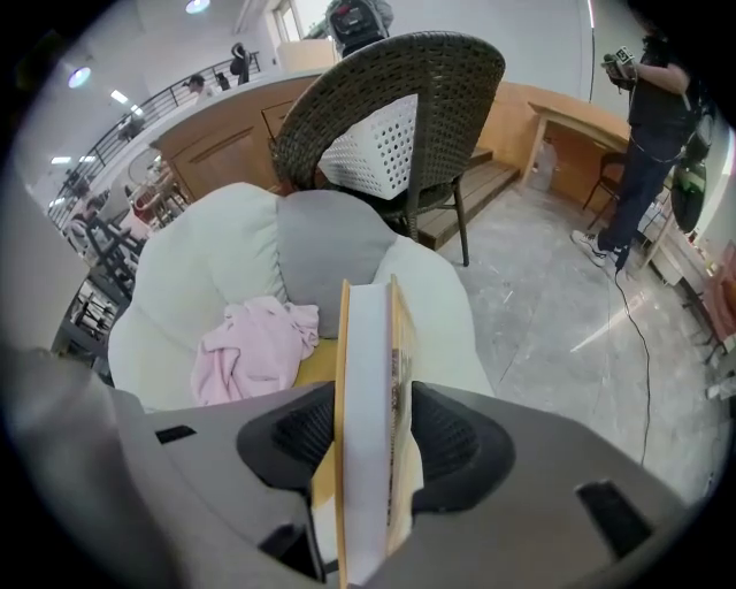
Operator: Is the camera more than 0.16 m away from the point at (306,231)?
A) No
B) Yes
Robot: B) Yes
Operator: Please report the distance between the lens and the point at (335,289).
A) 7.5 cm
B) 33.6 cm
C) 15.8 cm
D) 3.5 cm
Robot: B) 33.6 cm
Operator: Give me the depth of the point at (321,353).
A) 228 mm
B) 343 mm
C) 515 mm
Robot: B) 343 mm
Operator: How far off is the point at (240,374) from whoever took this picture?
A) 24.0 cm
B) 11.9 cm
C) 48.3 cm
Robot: A) 24.0 cm
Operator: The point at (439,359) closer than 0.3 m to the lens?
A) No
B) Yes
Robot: B) Yes
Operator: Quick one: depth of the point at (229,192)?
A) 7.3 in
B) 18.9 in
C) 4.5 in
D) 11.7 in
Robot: D) 11.7 in
